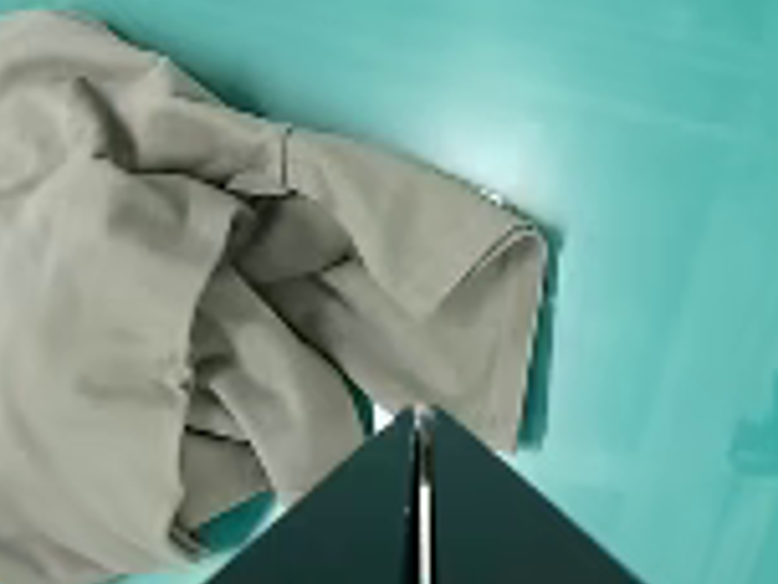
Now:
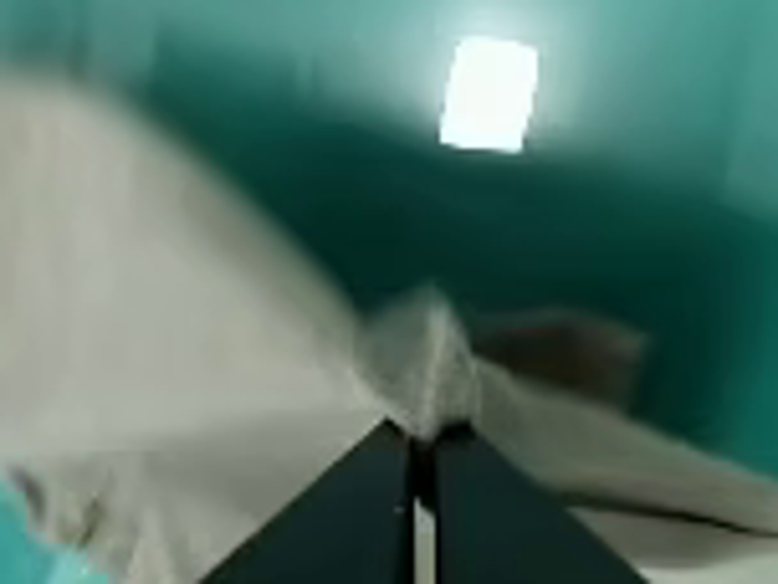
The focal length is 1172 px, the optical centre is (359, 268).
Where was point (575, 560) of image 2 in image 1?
on the gripper
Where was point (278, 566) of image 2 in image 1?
on the gripper
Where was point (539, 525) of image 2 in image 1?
on the gripper
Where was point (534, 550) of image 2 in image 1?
on the gripper
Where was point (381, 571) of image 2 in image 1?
on the gripper
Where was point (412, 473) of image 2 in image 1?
on the gripper
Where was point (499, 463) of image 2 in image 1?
on the gripper
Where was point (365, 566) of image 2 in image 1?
on the gripper
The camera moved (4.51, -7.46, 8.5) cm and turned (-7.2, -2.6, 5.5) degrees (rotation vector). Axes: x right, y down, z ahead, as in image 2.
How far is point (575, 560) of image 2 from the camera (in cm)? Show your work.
Match in image 1: it moves with the camera, so can't triangulate
Depth by eye ~ 11.7 cm
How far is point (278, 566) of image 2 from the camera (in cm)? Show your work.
Match in image 1: it moves with the camera, so can't triangulate
Depth by eye ~ 11.5 cm
